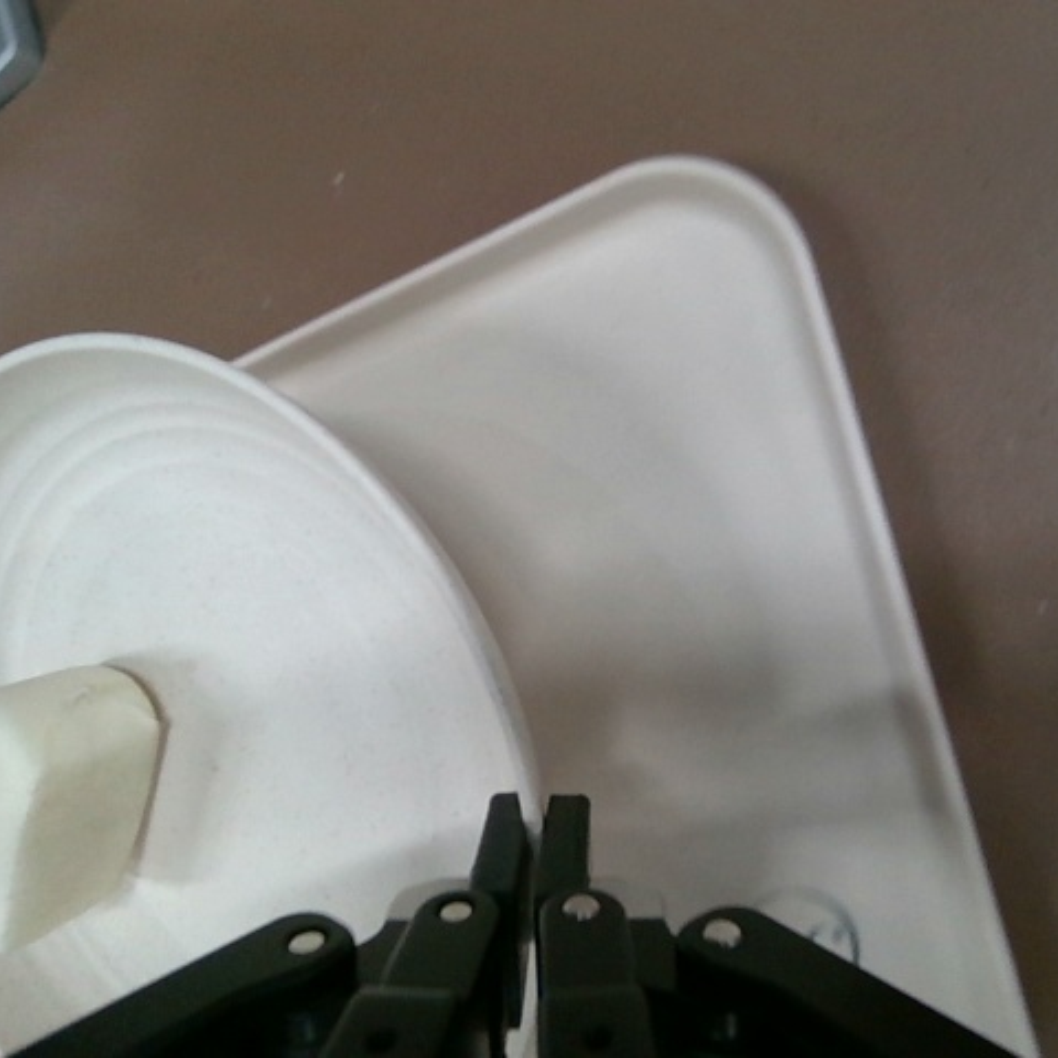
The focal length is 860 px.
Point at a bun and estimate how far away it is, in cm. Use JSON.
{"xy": [29, 805], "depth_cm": 19.0}
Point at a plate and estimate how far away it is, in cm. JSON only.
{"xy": [217, 574], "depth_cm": 19.9}
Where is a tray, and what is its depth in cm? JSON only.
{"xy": [702, 554], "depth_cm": 18.5}
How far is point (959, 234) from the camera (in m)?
0.165
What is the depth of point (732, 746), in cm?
18.4
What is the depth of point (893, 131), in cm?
17.0
